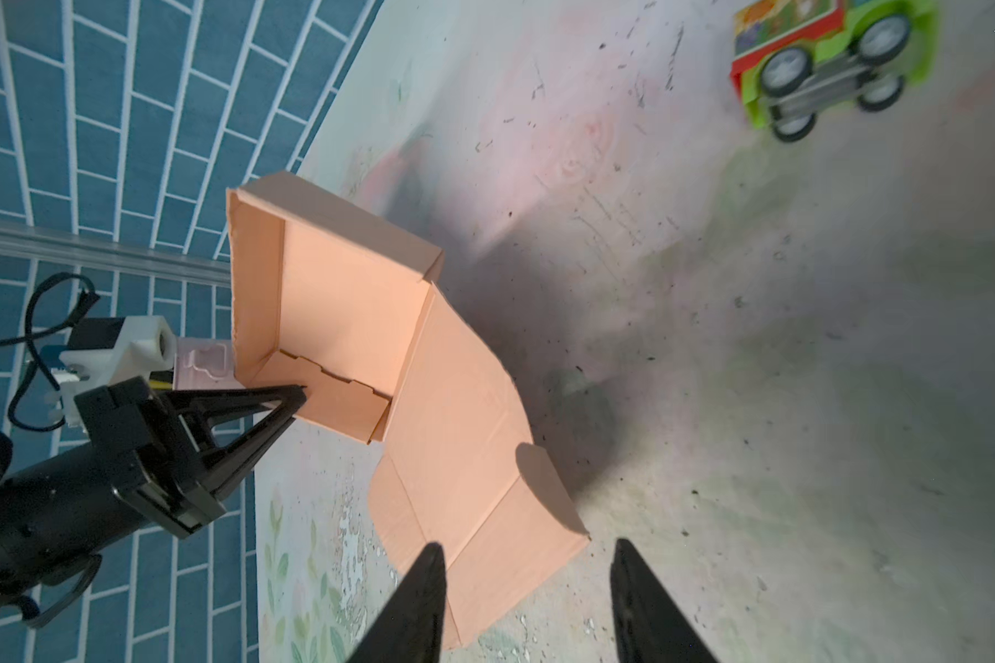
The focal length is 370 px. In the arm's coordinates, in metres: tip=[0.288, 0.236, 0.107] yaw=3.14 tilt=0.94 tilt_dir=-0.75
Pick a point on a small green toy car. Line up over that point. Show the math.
Small green toy car: pixel (821, 52)
Going straight down, the gripper lands at: (675, 489)
Error right in the image ≈ 0.063 m
Error up in the image ≈ 0.135 m
Image right, in the arm's axes = (cos(yaw), sin(yaw)) = (cos(3.14), sin(3.14)) = (-1.000, 0.002)
Image up, in the arm's axes = (-sin(yaw), cos(yaw)) = (-0.002, -1.000)
Move = error right * image right + error up * image up = 0.063 * (-1.000, 0.002) + 0.135 * (-0.002, -1.000) = (-0.063, -0.135) m
Target = tip + move = (0.288, 0.236) + (-0.063, -0.135) = (0.225, 0.101) m
Length of the move = sqrt((-0.063)^2 + (-0.135)^2) = 0.149 m
Lined up to begin with (within 0.02 m)? 0.149 >= 0.02, so no
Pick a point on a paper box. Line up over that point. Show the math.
Paper box: pixel (349, 325)
Going straight down, the gripper lands at: (675, 489)
Error right in the image ≈ -0.214 m
Error up in the image ≈ 0.086 m
Image right, in the arm's axes = (cos(yaw), sin(yaw)) = (cos(3.14), sin(3.14)) = (-1.000, 0.002)
Image up, in the arm's axes = (-sin(yaw), cos(yaw)) = (-0.002, -1.000)
Move = error right * image right + error up * image up = -0.214 * (-1.000, 0.002) + 0.086 * (-0.002, -1.000) = (0.214, -0.086) m
Target = tip + move = (0.288, 0.236) + (0.214, -0.086) = (0.502, 0.150) m
Length of the move = sqrt(0.214^2 + (-0.086)^2) = 0.231 m
Lined up to begin with (within 0.02 m)? 0.231 >= 0.02, so no
